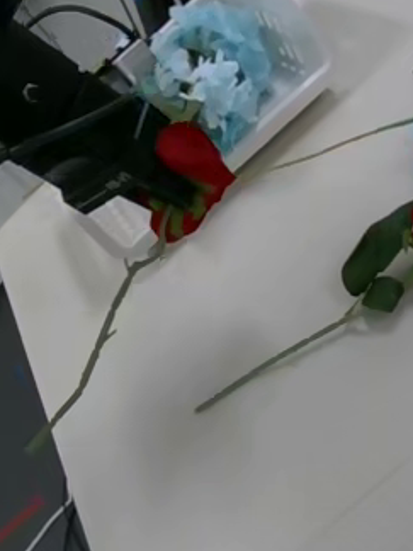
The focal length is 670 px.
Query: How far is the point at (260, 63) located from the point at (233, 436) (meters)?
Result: Roughly 0.505 meters in a straight line.
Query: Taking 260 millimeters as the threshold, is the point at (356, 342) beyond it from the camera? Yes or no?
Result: yes
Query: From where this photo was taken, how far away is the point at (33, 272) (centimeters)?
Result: Around 101.1 centimeters.
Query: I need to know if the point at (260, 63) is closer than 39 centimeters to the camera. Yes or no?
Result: no
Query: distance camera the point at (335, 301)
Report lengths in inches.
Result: Roughly 24.3 inches.
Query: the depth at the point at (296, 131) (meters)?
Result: It's roughly 0.831 meters from the lens.
